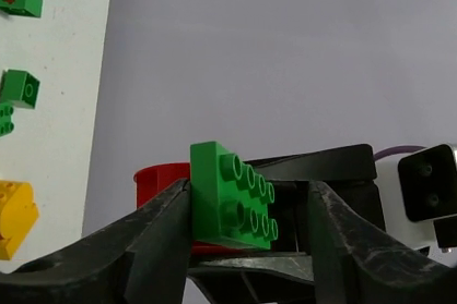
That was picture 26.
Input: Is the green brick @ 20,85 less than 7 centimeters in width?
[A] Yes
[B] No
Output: [A] Yes
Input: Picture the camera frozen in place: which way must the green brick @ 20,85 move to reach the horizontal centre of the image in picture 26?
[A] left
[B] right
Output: [B] right
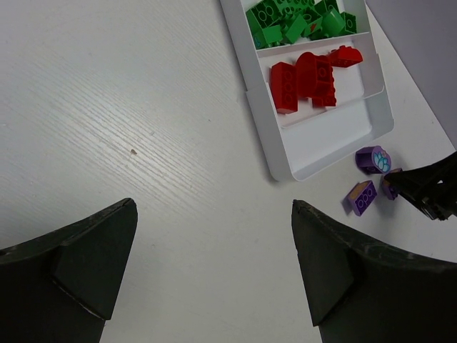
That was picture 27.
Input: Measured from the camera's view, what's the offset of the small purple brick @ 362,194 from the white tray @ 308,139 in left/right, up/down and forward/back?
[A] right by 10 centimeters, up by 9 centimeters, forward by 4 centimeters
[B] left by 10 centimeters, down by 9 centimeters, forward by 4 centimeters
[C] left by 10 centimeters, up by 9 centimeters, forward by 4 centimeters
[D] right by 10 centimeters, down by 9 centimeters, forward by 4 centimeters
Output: [D] right by 10 centimeters, down by 9 centimeters, forward by 4 centimeters
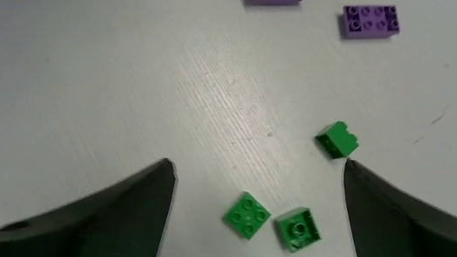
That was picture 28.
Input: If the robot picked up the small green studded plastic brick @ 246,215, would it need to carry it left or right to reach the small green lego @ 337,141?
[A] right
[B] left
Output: [A] right
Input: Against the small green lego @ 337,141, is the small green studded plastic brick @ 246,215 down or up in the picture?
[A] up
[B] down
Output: [B] down
